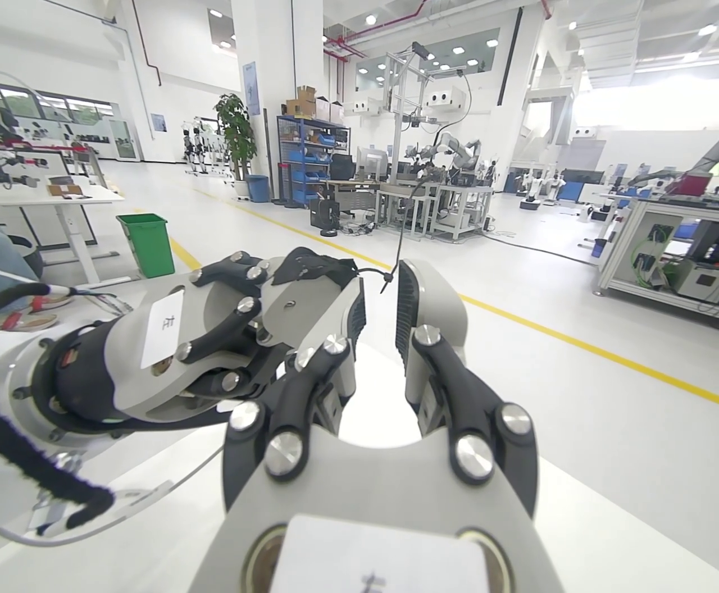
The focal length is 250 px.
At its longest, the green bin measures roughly 0.5 meters.
